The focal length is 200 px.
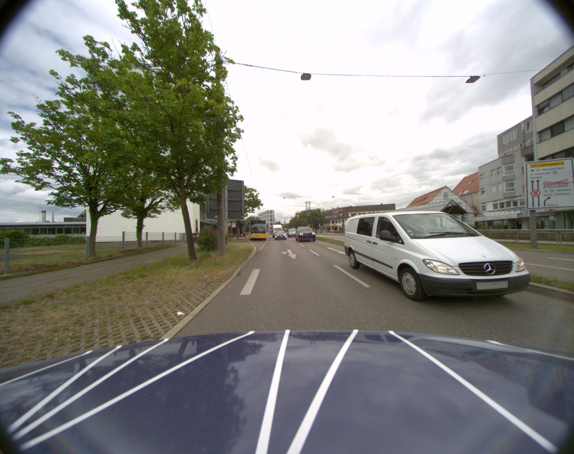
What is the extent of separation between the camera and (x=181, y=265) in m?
8.15

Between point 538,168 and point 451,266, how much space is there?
15699 millimetres

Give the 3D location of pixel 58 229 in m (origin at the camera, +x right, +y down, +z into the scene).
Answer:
(-44.97, -0.03, 39.48)

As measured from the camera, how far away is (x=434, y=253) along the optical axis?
13.7ft

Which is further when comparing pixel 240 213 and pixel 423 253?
pixel 240 213

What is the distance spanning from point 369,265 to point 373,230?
106 centimetres

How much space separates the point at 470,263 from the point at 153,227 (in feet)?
105

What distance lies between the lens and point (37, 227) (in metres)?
38.9

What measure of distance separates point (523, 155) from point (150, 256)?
50998 millimetres

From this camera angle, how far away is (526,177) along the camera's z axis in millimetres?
12653

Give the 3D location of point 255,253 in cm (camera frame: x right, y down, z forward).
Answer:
(-210, 158, 1303)

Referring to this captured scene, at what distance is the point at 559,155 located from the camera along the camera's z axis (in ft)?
93.0

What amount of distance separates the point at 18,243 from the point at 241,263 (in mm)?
35671

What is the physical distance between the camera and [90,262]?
31.0 ft

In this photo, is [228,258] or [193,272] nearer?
[193,272]

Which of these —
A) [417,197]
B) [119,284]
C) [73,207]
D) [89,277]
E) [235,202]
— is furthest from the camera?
[417,197]

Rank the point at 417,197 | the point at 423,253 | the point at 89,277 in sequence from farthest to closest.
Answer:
the point at 417,197 > the point at 89,277 > the point at 423,253

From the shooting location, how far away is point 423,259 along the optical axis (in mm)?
4081

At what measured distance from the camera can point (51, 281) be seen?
6405mm

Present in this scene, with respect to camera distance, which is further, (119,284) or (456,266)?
(119,284)

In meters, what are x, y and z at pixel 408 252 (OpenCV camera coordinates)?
(2.57, 0.50, 4.31)

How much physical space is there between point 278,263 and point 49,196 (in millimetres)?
10863

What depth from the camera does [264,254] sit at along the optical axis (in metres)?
13.0
